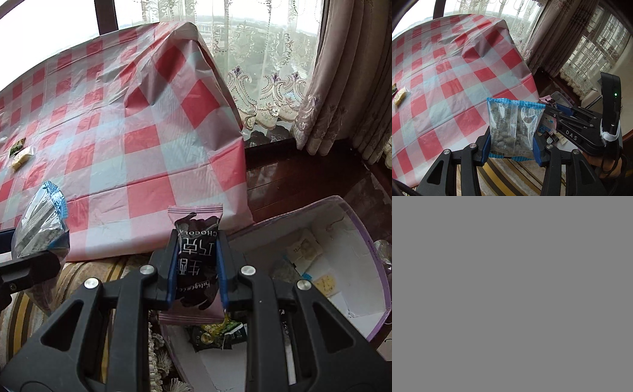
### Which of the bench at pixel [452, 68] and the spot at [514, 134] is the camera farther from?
the bench at pixel [452, 68]

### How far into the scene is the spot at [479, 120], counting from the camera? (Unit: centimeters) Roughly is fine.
19 cm

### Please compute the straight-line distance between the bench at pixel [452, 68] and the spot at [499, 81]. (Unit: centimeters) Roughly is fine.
17 cm

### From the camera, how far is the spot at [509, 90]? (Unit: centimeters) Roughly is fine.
27 cm

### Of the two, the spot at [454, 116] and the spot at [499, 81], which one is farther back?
the spot at [499, 81]

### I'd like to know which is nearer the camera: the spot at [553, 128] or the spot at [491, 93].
the spot at [491, 93]

